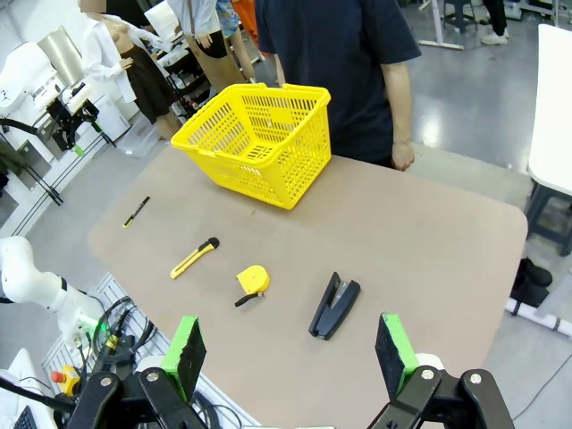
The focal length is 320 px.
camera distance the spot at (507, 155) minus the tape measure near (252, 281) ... 110.0 cm
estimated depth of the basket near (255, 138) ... 94.4 cm
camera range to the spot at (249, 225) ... 76.4 cm
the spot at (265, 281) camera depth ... 63.1 cm
